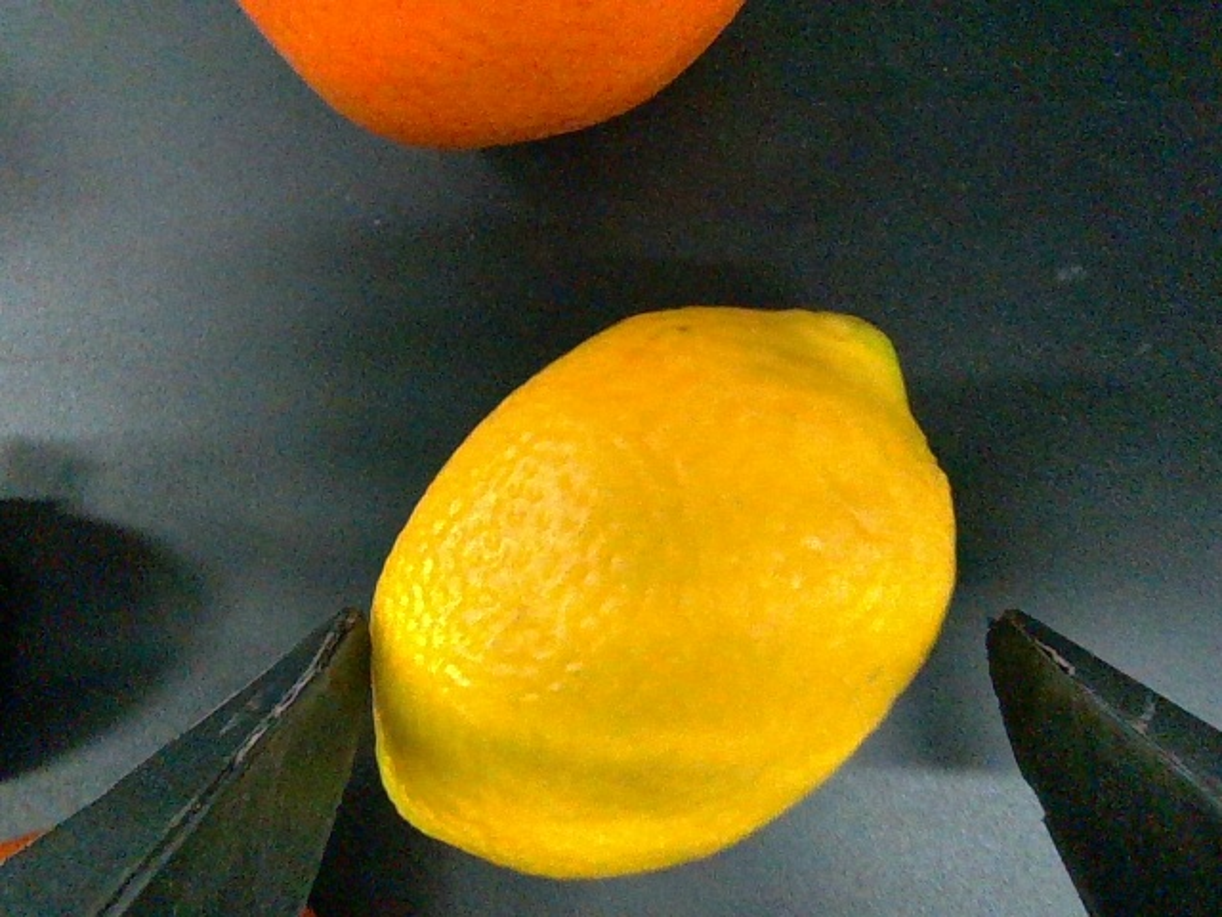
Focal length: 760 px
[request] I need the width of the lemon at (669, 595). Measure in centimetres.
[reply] I'd estimate 7.0 centimetres.
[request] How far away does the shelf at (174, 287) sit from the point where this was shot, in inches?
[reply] Depth: 6.1 inches.
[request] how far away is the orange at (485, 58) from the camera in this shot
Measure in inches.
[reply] 3.5 inches.
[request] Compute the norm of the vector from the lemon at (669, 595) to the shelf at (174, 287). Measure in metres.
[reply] About 0.133 metres.
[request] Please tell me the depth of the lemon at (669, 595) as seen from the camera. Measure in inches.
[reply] 3.0 inches from the camera.
